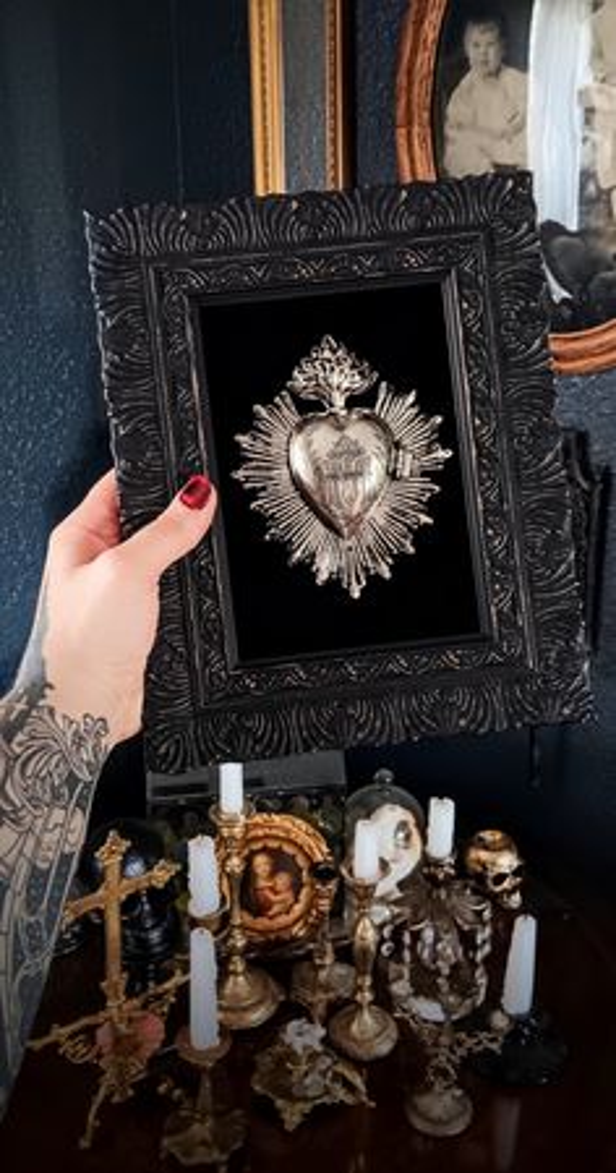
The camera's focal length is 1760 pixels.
Input: How wide should I open the fingers to get around the framed portrait photo at pixel (x=345, y=468)? Tell me briefly.
Output: The real-world width of the framed portrait photo at pixel (x=345, y=468) is close to 27.7 cm.
Input: is the radiating rays ornament over 9 cm wide
Reply YES or NO.
Output: YES
Input: From this vantage point, how far off is the framed portrait photo at pixel (x=345, y=468)? Tell me briefly.
Output: The distance between the lens and the framed portrait photo at pixel (x=345, y=468) is 111.0 cm.
